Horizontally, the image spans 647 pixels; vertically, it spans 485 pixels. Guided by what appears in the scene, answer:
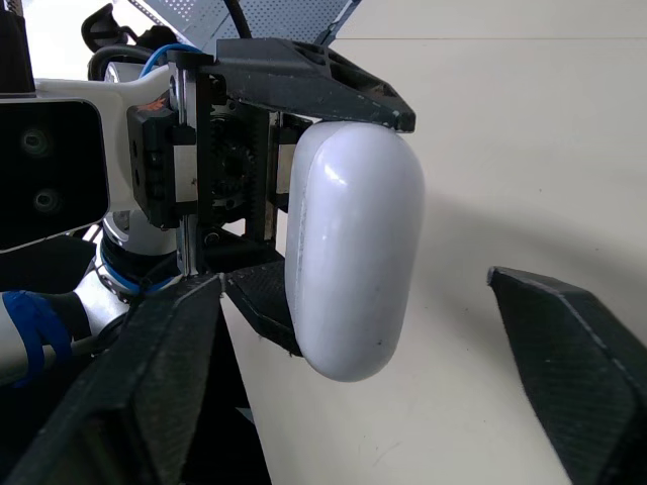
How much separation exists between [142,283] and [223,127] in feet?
0.627

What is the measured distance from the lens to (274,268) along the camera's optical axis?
0.141 meters

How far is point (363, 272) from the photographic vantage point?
0.073 metres

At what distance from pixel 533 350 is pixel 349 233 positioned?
0.048 m

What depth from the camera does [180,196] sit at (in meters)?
0.130

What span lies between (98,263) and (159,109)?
0.191 metres

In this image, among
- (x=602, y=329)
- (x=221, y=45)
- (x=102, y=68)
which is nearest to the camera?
(x=602, y=329)

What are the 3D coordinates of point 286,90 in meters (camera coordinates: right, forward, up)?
(-0.008, 0.089, 0.035)

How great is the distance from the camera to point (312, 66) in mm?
83

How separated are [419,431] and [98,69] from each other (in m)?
0.243

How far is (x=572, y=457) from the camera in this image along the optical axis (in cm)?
7.1

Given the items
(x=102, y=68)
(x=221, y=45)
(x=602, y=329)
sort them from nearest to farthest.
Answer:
(x=602, y=329), (x=221, y=45), (x=102, y=68)

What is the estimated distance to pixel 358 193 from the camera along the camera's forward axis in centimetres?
7.0

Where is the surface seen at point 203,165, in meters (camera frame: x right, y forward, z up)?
(-0.039, 0.129, 0.026)

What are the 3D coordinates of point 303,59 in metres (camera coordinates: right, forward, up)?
(-0.004, 0.085, 0.040)

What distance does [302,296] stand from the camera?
0.270 ft

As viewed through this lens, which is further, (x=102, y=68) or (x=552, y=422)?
(x=102, y=68)

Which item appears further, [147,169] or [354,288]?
[147,169]

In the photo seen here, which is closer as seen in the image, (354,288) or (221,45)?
(354,288)

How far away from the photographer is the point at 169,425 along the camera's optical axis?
0.067m

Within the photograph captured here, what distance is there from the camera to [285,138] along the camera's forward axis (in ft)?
0.468
